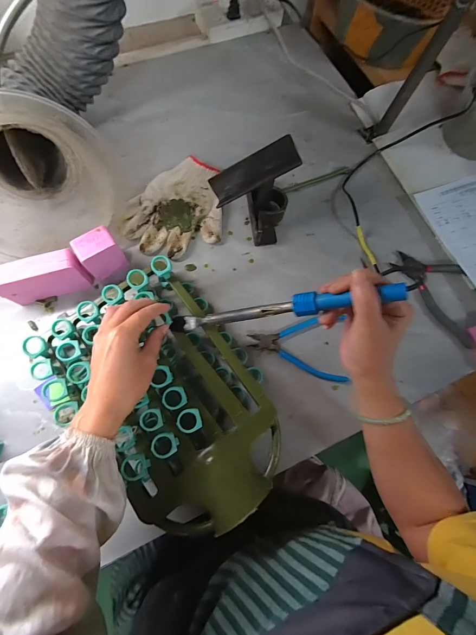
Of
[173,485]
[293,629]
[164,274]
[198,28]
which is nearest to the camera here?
[293,629]

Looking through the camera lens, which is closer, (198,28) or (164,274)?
(164,274)

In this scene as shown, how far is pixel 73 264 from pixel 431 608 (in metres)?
0.495

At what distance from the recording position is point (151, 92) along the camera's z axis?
624 millimetres

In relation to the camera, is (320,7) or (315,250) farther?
(320,7)

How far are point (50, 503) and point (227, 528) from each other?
0.176m

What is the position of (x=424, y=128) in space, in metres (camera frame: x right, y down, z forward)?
(0.347, -0.351, 0.568)

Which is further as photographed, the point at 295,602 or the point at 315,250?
the point at 315,250

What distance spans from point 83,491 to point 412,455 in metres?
0.339

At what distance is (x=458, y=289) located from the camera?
0.499m

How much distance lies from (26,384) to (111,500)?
0.783 feet

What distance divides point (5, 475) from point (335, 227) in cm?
54.6

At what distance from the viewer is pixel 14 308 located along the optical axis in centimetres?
45.8

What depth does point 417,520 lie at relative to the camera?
350 mm

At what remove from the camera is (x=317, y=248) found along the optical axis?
0.515 metres

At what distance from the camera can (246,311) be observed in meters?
0.364

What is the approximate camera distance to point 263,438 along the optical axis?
1.354 ft

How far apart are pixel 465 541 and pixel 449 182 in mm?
578

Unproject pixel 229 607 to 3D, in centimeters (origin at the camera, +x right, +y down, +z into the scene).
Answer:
(-0.9, 30.5, 32.2)

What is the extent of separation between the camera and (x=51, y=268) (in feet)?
1.337

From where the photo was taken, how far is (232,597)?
32.7cm

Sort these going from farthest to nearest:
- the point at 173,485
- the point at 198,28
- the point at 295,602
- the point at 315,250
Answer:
the point at 198,28 > the point at 315,250 > the point at 173,485 > the point at 295,602

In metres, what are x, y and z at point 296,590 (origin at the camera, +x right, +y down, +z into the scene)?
(0.057, 0.265, 0.296)
